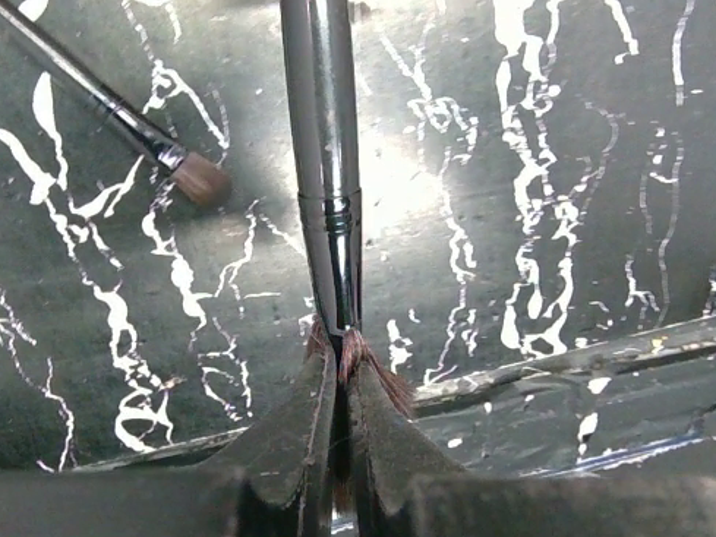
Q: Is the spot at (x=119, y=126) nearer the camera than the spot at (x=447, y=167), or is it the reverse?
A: The spot at (x=119, y=126) sits closer.
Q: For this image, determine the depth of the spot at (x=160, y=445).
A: About 284 millimetres from the camera.
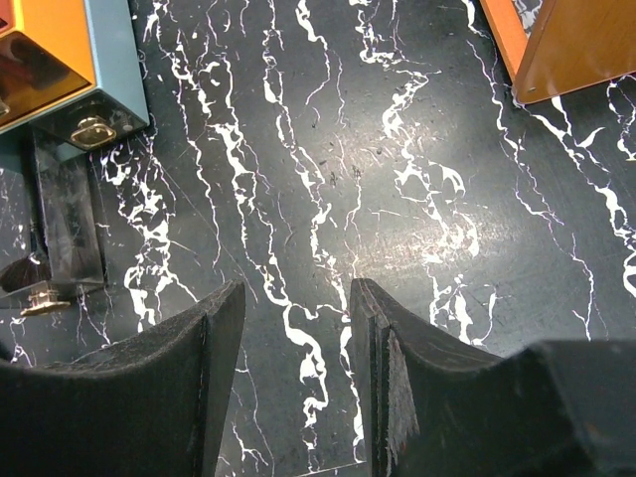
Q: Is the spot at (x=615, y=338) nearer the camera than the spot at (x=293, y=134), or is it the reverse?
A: The spot at (x=615, y=338) sits closer.
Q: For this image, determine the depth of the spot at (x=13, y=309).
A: About 410 millimetres from the camera.
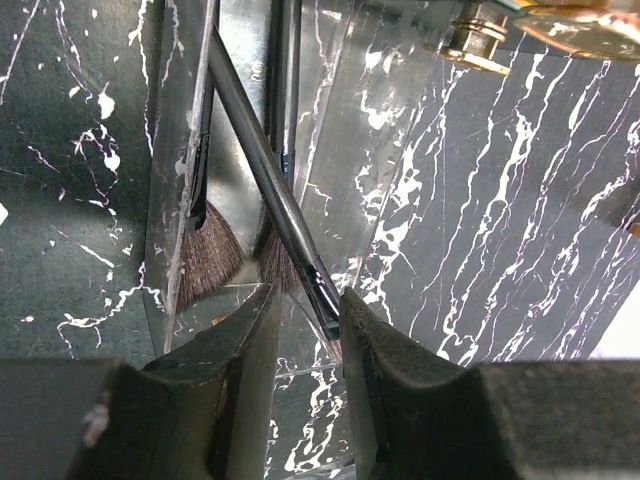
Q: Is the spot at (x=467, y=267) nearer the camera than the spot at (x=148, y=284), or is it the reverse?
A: The spot at (x=148, y=284) sits closer.
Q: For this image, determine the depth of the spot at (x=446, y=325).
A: About 349 millimetres from the camera.
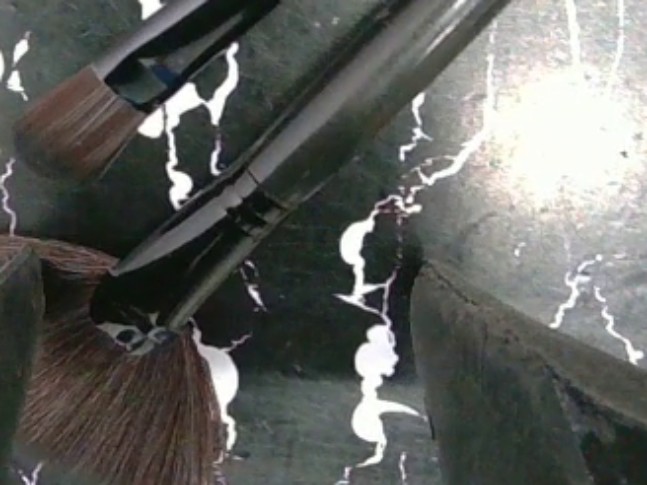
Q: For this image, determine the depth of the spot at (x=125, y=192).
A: About 145 millimetres from the camera.
